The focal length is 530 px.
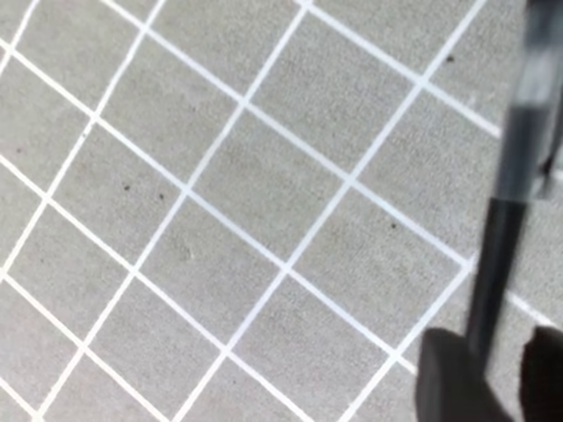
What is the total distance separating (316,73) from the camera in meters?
0.186

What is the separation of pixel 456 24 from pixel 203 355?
145 millimetres

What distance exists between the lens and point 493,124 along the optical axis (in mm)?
175

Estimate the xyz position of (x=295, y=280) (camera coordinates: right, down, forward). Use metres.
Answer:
(0.008, 0.019, 0.192)

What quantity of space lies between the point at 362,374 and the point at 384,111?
0.301 feet

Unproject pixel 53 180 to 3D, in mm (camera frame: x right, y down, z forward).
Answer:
(-85, -18, 209)

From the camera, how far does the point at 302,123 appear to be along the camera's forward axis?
188mm

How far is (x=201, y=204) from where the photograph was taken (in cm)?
19.7

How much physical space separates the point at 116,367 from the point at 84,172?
0.076 meters

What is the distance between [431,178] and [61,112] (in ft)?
0.459

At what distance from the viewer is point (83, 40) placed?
20.4 centimetres

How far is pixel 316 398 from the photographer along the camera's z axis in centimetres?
19.3

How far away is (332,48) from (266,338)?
0.345 feet

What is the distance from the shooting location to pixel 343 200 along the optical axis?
0.186 metres

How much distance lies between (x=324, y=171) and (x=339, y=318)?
0.052 meters

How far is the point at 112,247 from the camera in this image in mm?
205

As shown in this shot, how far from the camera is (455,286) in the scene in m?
0.181

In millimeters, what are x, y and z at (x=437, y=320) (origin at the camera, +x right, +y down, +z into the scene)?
(56, 32, 183)
